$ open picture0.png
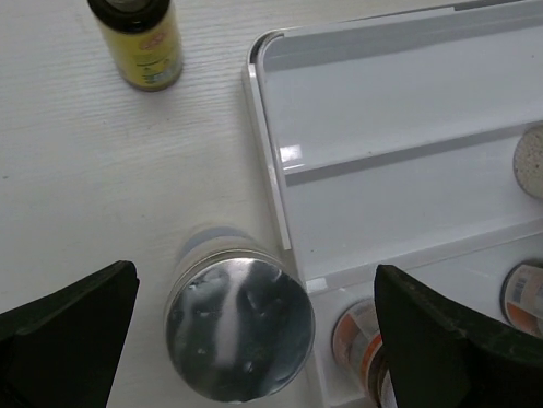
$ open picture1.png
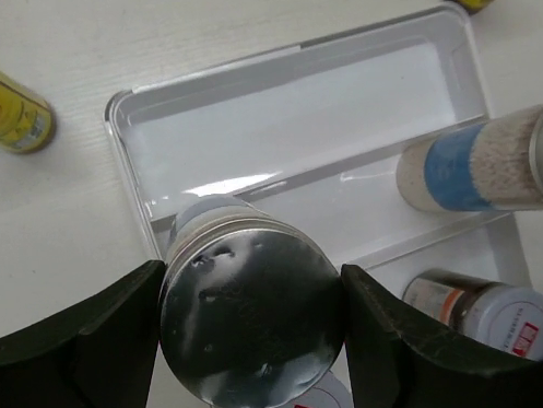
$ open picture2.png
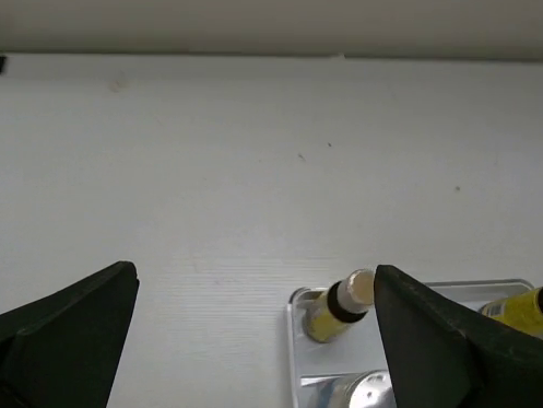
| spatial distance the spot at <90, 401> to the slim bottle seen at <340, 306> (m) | 0.254 |
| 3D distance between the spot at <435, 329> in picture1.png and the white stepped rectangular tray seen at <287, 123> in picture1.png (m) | 0.263 |
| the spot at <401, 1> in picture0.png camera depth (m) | 0.323 |
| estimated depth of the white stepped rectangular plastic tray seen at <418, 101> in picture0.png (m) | 0.321 |
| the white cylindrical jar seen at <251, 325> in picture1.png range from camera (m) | 0.121 |
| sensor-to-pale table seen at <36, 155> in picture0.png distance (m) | 0.278 |
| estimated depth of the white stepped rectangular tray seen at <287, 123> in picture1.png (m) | 0.334 |
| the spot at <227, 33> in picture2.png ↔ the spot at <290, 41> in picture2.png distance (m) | 0.090 |
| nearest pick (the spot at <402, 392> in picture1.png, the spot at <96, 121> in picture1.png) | spot at <402, 392> in picture1.png |
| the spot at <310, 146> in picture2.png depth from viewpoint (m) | 0.562 |
